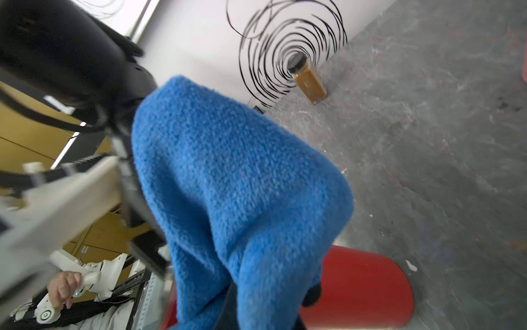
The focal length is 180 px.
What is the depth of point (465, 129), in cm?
22.5
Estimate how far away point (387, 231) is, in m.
0.232
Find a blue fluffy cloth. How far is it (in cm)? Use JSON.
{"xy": [236, 186], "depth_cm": 5.9}
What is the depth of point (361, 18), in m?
0.497
